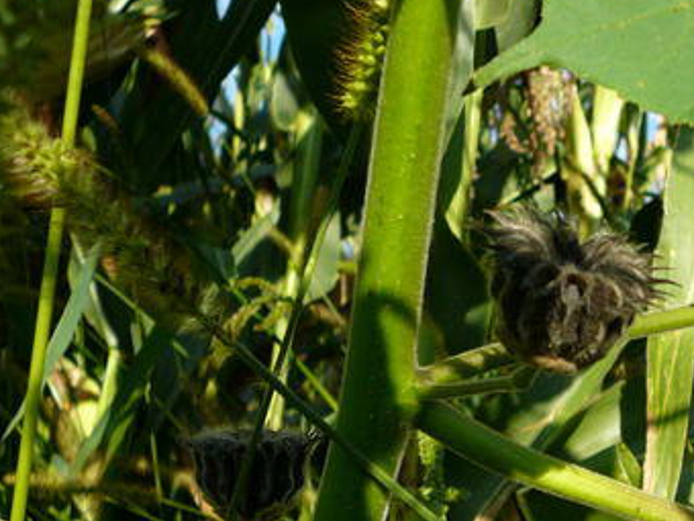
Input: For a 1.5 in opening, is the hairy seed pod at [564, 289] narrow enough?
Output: Yes.
